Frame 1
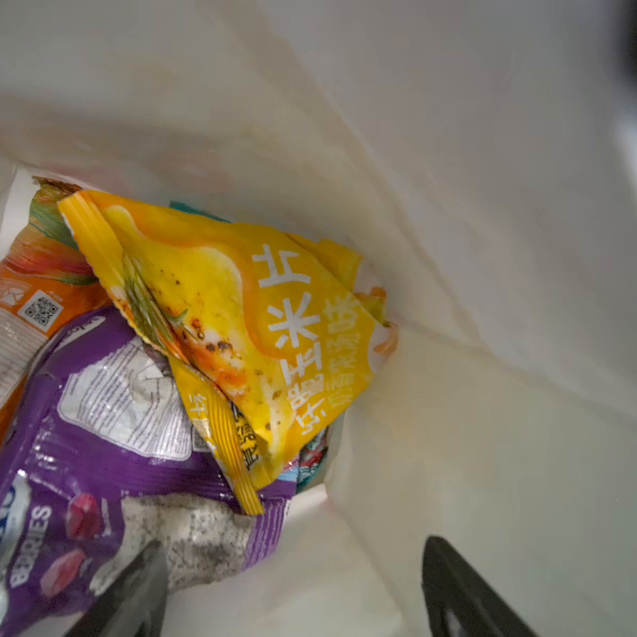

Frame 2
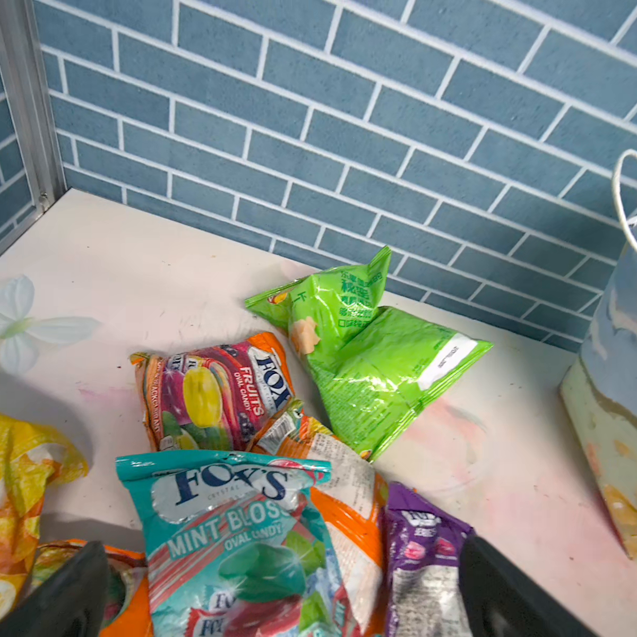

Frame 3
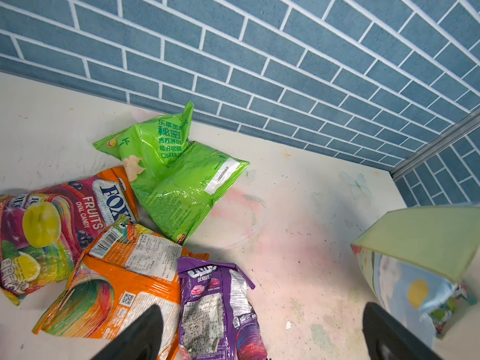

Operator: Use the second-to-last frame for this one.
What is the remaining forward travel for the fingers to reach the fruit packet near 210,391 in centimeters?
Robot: 18 cm in the pointing direction.
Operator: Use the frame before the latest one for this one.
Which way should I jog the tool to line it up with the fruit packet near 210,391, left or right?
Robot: Left, judging by the image.
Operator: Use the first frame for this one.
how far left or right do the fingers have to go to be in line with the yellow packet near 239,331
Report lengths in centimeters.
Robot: Maybe 2 cm left.
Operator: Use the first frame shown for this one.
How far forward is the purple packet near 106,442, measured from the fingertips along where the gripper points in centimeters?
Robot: Roughly 4 cm ahead of the tips.
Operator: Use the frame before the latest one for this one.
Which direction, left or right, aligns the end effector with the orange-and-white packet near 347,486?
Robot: right
